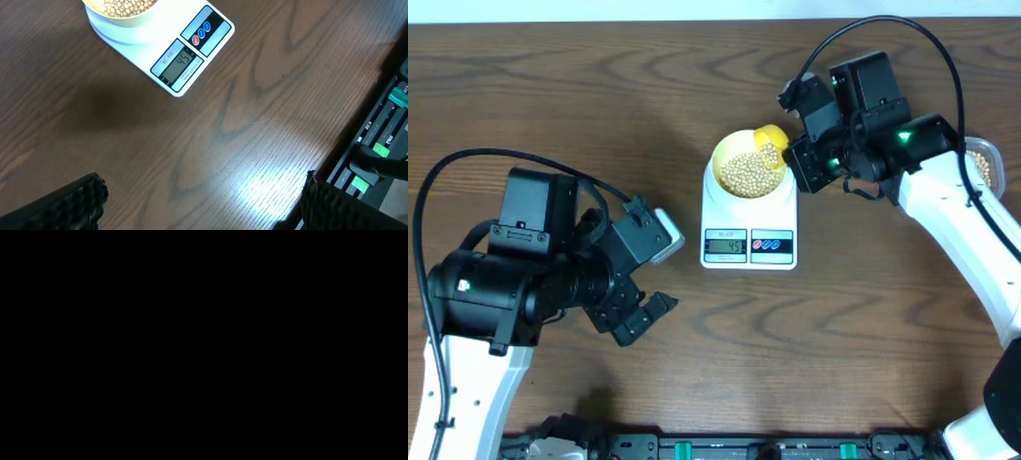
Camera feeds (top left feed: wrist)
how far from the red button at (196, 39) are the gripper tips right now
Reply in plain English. Distance from the fingertips to the red button at (196, 39): 27.7 centimeters.
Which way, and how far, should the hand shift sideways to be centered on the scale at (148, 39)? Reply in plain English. The side offset from the fingertips to the scale at (148, 39) works out to 8.6 centimeters to the left.
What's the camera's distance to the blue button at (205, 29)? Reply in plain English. The estimated depth of the blue button at (205, 29) from the camera is 32.9 centimeters.
